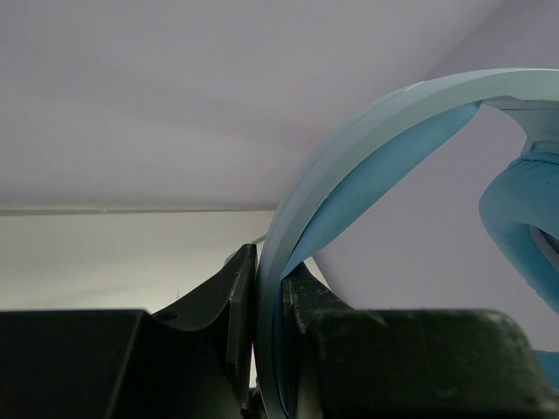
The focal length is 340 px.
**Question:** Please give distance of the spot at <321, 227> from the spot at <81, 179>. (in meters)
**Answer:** 0.581 m.

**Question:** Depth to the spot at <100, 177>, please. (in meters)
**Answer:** 0.586 m.

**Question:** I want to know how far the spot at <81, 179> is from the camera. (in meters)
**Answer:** 0.570 m.

